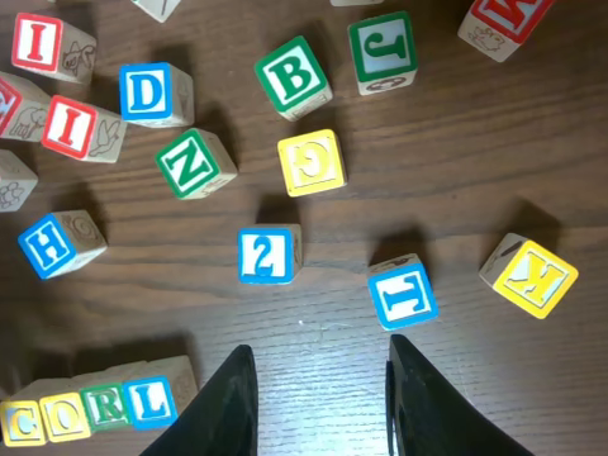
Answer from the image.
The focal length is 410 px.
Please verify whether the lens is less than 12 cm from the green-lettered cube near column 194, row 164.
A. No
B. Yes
A
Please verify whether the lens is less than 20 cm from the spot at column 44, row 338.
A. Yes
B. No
B
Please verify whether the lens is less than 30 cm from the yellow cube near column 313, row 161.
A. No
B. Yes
B
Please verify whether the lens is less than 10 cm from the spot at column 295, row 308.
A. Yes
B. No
B
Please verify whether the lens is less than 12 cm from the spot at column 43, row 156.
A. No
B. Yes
A
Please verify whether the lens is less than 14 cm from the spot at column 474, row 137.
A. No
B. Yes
A
